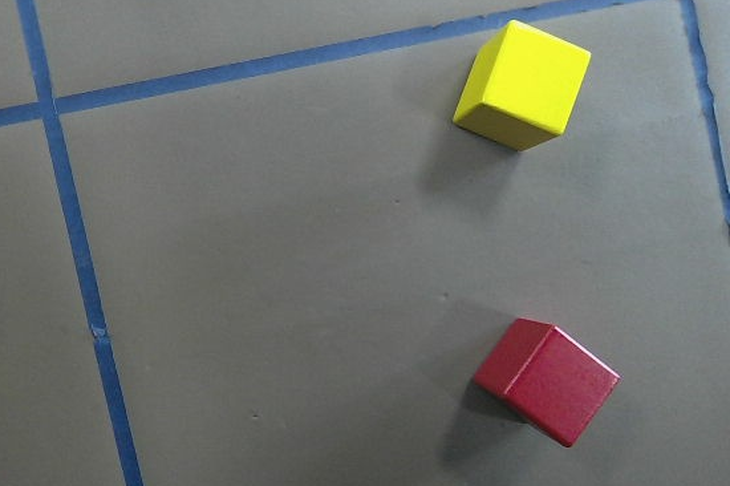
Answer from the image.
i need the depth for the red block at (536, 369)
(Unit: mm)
333 mm.
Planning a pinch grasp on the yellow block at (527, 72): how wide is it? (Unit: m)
0.061 m.
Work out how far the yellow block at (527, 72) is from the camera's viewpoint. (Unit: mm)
332 mm.
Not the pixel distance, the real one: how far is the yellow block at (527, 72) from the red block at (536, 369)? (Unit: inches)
6.3 in.
